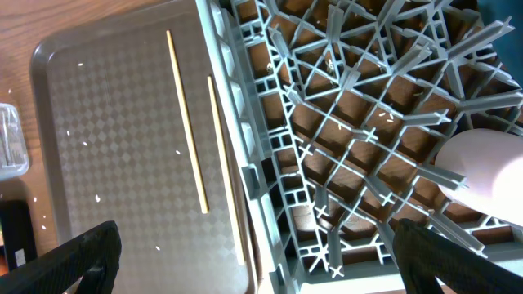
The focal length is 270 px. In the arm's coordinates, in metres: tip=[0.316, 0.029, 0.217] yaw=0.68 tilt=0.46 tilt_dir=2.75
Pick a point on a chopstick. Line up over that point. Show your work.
Chopstick: at (189, 137)
Going straight down, the gripper lands at: (303, 171)
Error right in the picture ≈ -0.145 m
Error up in the picture ≈ 0.037 m
Picture right, in the arm's axes = (cos(yaw), sin(yaw)) = (cos(0.68), sin(0.68)) = (0.778, 0.629)
Picture up, in the arm's axes = (-sin(yaw), cos(yaw)) = (-0.629, 0.778)
Move = error right × picture right + error up × picture up = -0.145 × (0.778, 0.629) + 0.037 × (-0.629, 0.778) = (-0.136, -0.062) m
New position = tip + move = (0.316, 0.029) + (-0.136, -0.062) = (0.180, -0.033) m
Distance to move = √((-0.136)² + (-0.062)²) = 0.149 m
Lined up before the move (within 0.02 m)? 0.149 ≥ 0.02, so no
